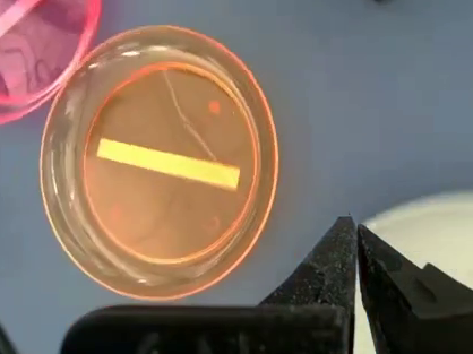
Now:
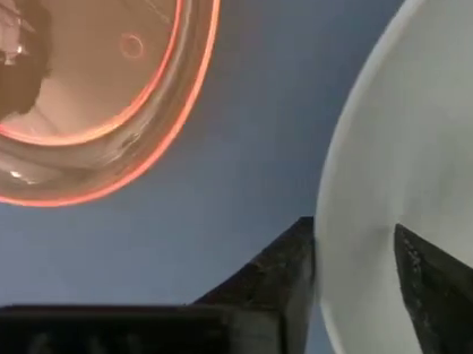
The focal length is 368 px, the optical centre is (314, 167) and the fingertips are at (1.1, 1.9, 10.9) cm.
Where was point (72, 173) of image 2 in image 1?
[176, 280]
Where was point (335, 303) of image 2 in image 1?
out of view
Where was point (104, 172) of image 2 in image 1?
[194, 283]
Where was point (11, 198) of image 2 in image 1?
[136, 294]
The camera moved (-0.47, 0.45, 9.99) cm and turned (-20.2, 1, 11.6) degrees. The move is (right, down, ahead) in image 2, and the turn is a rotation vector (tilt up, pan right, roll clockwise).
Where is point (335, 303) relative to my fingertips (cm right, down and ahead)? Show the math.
Same point in image 1: out of view, so can't triangulate
Depth: about 11.3 cm
Right of the camera = (x - centre x) * depth / focal length = (335 - 314) * 11.3 / 368 = 0.6 cm
Down from the camera = (y - centre y) * depth / focal length = (303 - 167) * 11.3 / 368 = 4.2 cm
Offset = (right, down, depth) - fingertips = (0.6, 4.2, 11.3) - (1.1, 1.9, 10.9) = (-0.5, 2.3, 0.4) cm
Is that point where the fingertips would close? no
